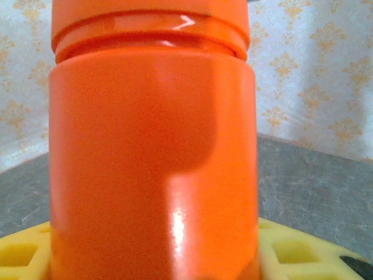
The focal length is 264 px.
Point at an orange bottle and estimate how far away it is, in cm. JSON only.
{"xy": [153, 170], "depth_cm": 4.9}
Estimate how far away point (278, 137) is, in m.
0.639
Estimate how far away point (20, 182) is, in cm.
46.0
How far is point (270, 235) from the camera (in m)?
0.070
